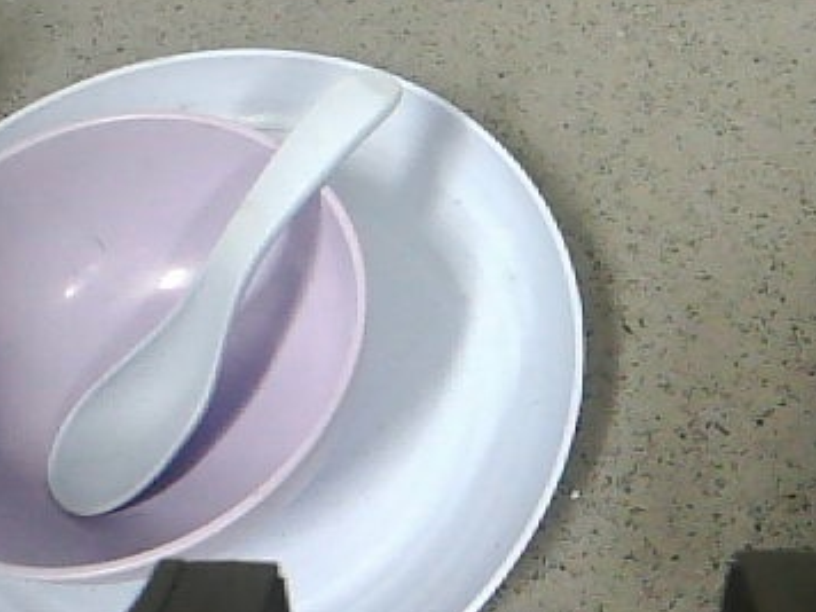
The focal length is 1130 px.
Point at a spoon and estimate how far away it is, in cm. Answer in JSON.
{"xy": [143, 406], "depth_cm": 32.5}
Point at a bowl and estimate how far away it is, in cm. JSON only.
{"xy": [46, 262], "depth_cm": 34.2}
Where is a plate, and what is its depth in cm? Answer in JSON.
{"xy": [418, 510], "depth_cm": 32.1}
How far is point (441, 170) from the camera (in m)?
0.363
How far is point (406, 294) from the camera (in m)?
0.354
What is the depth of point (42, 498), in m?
0.319
